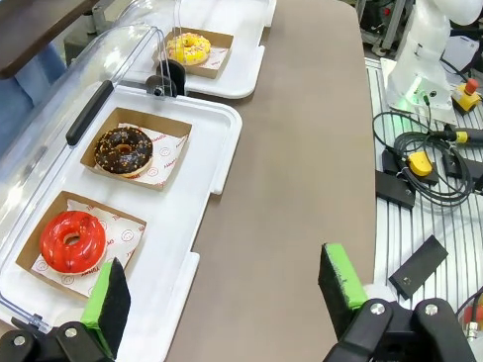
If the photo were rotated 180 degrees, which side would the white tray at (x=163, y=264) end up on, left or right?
Right.

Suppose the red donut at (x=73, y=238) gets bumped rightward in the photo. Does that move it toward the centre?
Yes.

